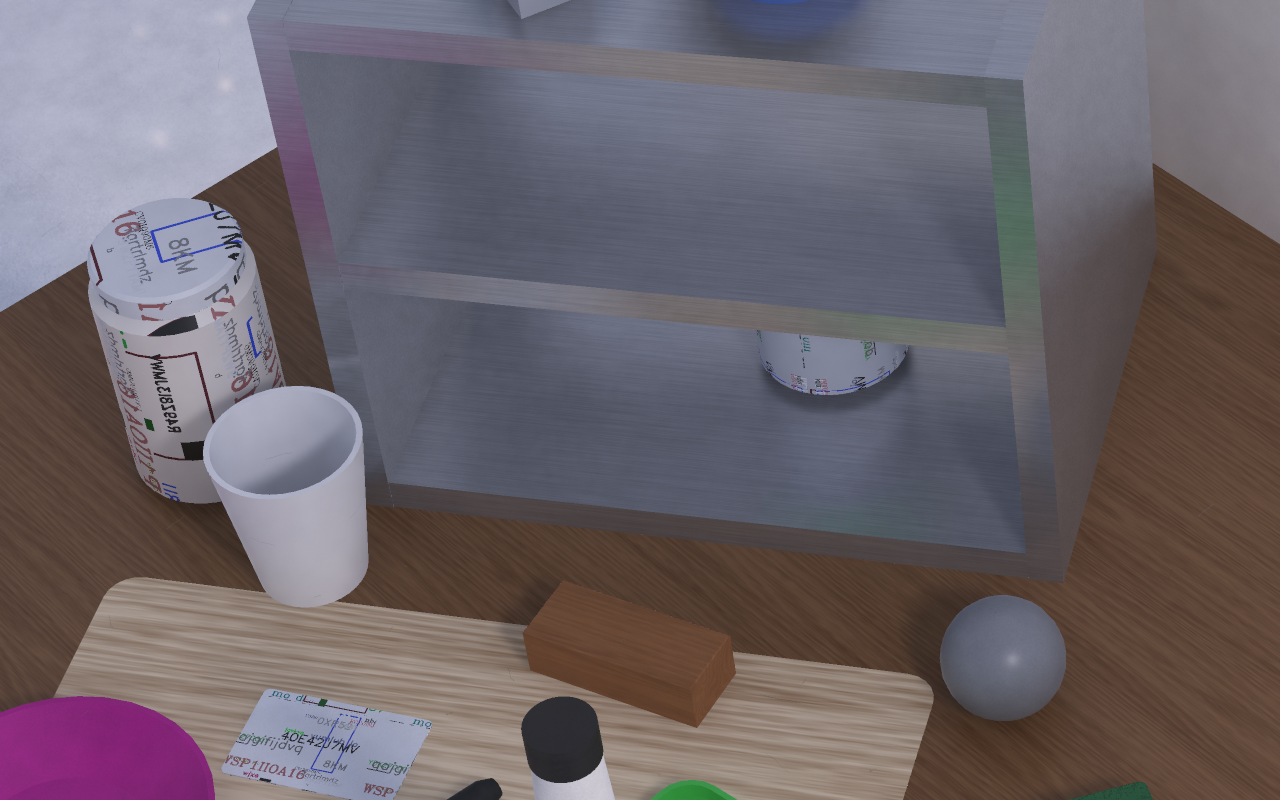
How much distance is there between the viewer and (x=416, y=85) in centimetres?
209.2

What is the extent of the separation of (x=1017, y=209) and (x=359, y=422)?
351 mm

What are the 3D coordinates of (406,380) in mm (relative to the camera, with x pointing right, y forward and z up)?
(-114, 2121, 9)

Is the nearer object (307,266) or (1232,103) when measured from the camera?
(307,266)

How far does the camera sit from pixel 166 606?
6.861 ft

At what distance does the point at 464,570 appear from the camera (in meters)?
2.084

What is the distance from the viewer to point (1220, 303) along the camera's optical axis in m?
2.154

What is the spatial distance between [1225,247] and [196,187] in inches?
60.76

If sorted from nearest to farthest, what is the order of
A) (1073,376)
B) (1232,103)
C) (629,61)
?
1. (629,61)
2. (1073,376)
3. (1232,103)

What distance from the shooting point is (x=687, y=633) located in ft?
6.558

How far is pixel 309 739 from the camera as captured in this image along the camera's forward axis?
2.016m

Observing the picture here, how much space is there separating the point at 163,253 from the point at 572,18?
0.281 metres

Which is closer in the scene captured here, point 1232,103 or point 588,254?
point 588,254

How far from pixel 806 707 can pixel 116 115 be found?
1783mm

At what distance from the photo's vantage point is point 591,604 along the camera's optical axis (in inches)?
79.51

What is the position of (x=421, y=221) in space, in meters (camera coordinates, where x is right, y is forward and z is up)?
(-0.102, 2.026, 0.083)

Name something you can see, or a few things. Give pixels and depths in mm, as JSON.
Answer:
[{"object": "card", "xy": [326, 747], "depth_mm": 2011}, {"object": "block", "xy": [630, 653], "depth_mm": 1994}]

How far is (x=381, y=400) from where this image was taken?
2089 mm
